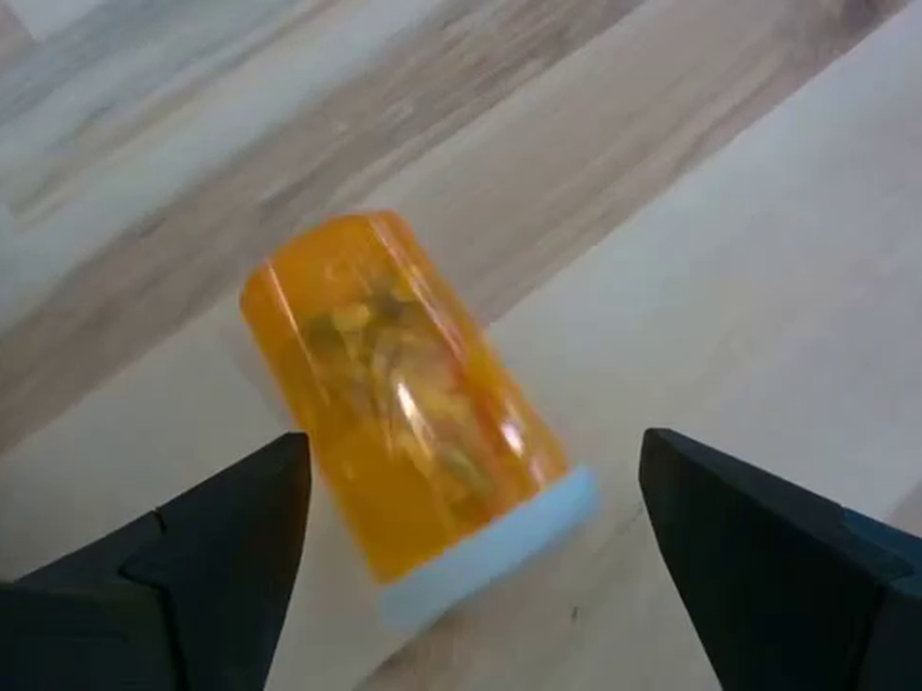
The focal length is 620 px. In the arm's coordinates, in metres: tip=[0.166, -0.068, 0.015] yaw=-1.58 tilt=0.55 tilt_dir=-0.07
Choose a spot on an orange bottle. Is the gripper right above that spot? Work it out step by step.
Orange bottle: pixel (396, 415)
Spot straight below the gripper: (476, 459)
Error right in the picture ≈ -0.014 m
Error up in the picture ≈ 0.008 m
Picture right, in the arm's axes = (cos(yaw), sin(yaw)) = (cos(-1.58), sin(-1.58)) = (-0.009, -1.000)
Picture up, in the arm's axes = (-sin(yaw), cos(yaw)) = (1.000, -0.009)
Move = error right × picture right + error up × picture up = -0.014 × (-0.009, -1.000) + 0.008 × (1.000, -0.009) = (0.008, 0.014) m
New position = tip + move = (0.166, -0.068) + (0.008, 0.014) = (0.174, -0.054) m
Length of the move = √(0.008² + 0.014²) = 0.016 m
Lined up (within 0.02 m)? 0.016 < 0.02, so yes
